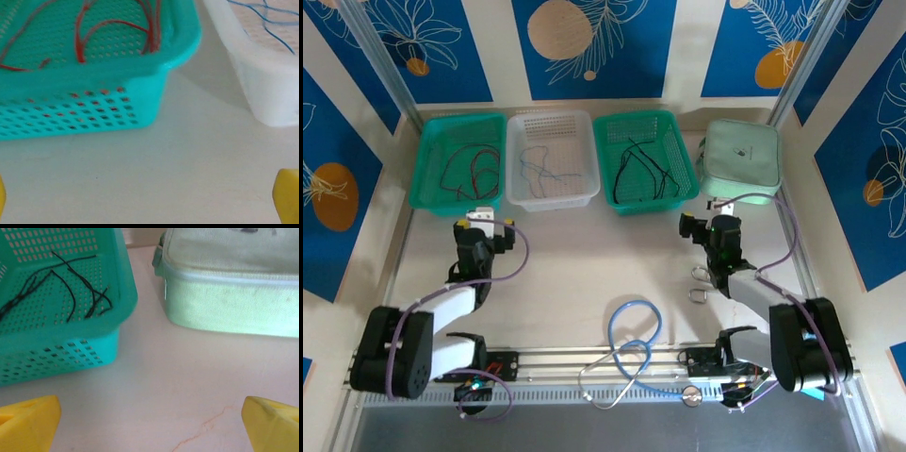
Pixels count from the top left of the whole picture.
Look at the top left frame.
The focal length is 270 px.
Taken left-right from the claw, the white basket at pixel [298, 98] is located 0.099 meters to the right.
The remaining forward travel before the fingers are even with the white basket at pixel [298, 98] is 0.075 meters.
